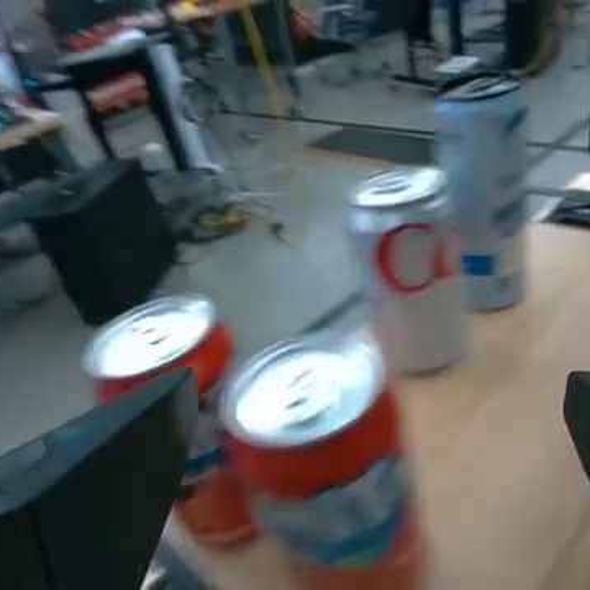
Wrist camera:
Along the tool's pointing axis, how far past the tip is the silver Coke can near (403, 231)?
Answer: about 7.5 in
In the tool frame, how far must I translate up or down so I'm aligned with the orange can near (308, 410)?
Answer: down by 1.5 in
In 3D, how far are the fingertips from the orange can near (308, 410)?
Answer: about 2.8 in
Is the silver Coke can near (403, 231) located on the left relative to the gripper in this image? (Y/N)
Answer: N
